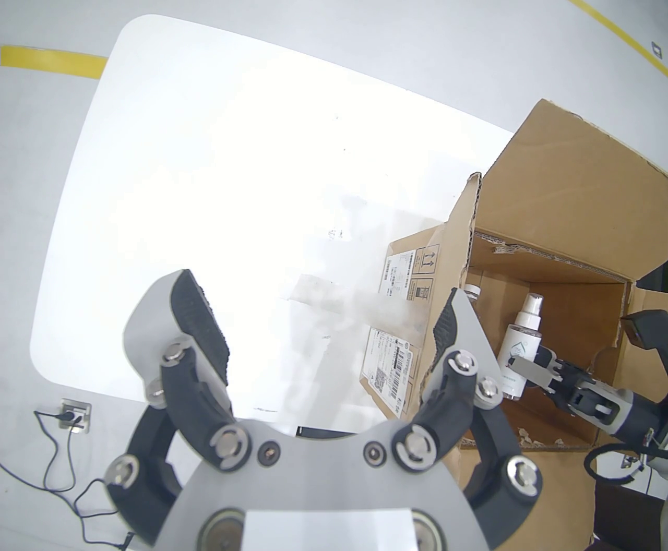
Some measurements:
- camera-nearest of the point at (469, 54) and the point at (209, 228): point at (209, 228)
- range the point at (404, 286) to the point at (422, 27) (centimetres): 49.7
- distance from camera to the point at (378, 349) (centimetres): 36.2
- the point at (539, 178) or the point at (478, 310) in front: point at (539, 178)
